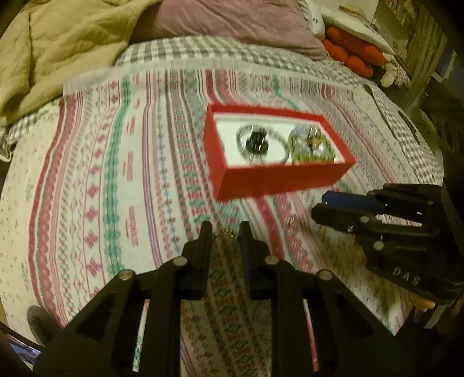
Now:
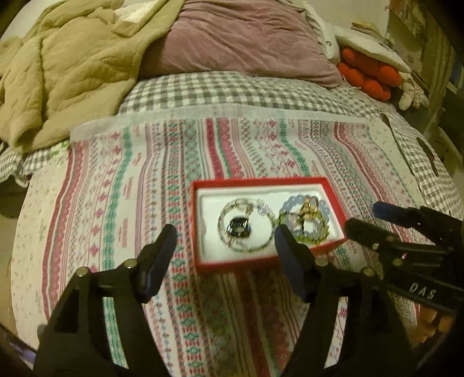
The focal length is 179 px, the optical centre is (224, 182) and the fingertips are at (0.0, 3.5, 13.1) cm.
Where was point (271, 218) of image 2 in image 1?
[283, 141]
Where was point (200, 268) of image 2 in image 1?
[227, 172]
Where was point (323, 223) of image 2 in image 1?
[329, 147]
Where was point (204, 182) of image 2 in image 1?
[219, 105]
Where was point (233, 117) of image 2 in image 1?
[231, 69]
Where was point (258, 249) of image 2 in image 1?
[277, 163]
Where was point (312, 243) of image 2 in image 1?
[324, 161]
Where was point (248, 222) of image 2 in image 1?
[266, 139]
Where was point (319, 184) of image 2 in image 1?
[318, 122]
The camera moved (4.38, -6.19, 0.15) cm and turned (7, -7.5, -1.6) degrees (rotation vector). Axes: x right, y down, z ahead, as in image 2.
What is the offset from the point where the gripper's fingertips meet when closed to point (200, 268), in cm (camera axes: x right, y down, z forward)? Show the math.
In image 1: (227, 172)
Lens distortion: too large to triangulate
Estimated depth ~ 14.5 cm
Right of the camera ~ -2.1 cm
Down from the camera ~ 7.6 cm
Offset = (right, down, depth) - fingertips = (-2.1, 7.6, 14.5) - (0.0, 3.5, 13.1) = (-2.1, 4.1, 1.4) cm
Between the fingers? no
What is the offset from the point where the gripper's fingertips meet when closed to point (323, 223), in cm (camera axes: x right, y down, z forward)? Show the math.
In image 1: (329, 147)
Lens distortion: too large to triangulate
Estimated depth ~ 17.6 cm
Right of the camera ~ 11.1 cm
Down from the camera ~ 4.6 cm
Offset = (right, down, depth) - fingertips = (11.1, 4.6, 17.6) - (0.0, 3.5, 13.1) = (11.1, 1.1, 4.5) cm
Between the fingers? no
